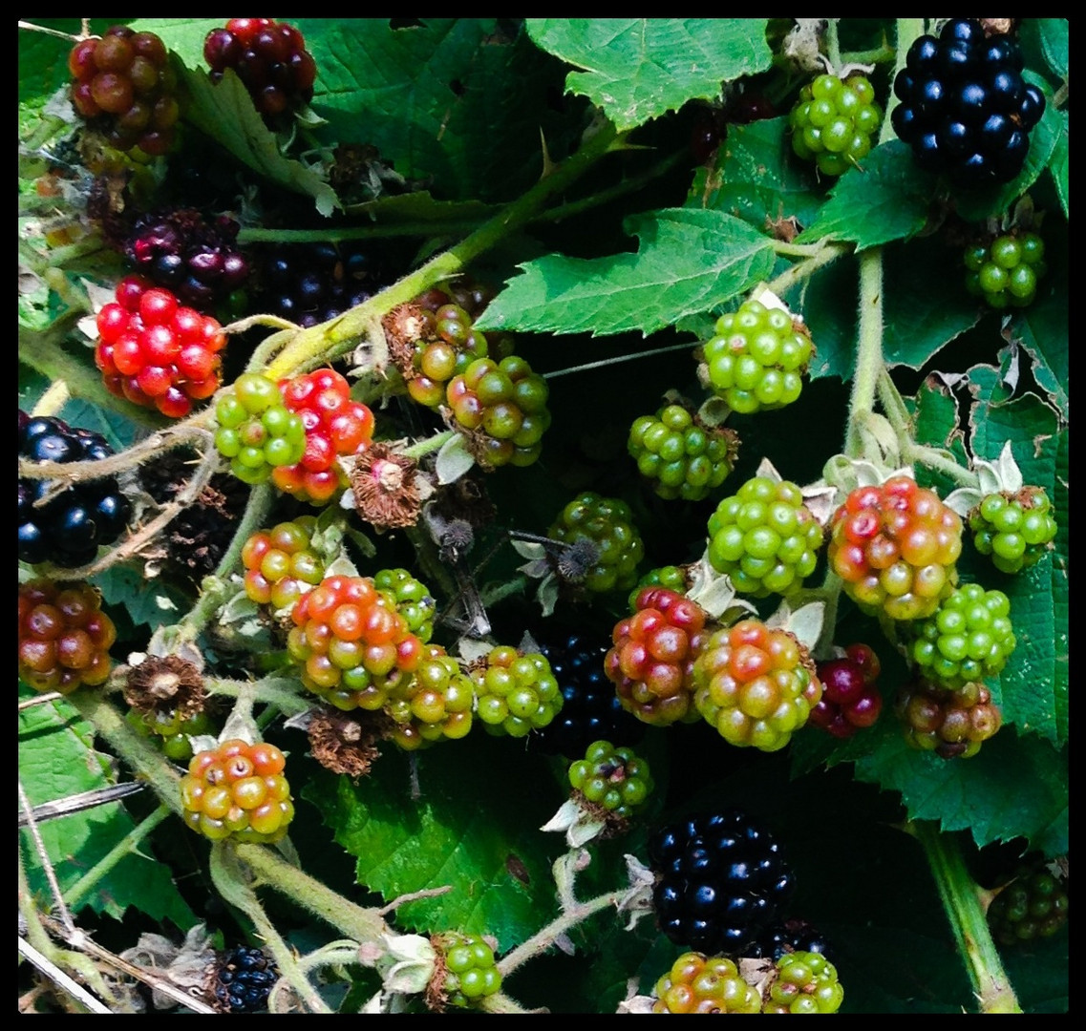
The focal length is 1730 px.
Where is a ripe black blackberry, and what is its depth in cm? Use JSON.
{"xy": [967, 103], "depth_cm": 24.9}
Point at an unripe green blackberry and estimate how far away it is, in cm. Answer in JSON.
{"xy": [755, 684], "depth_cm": 22.6}
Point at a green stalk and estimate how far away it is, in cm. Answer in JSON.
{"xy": [967, 918], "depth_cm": 27.1}
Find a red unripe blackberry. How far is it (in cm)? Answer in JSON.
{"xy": [895, 548], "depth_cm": 22.6}
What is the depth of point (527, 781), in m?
0.29
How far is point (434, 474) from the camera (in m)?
0.26
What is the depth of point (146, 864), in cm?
28.7
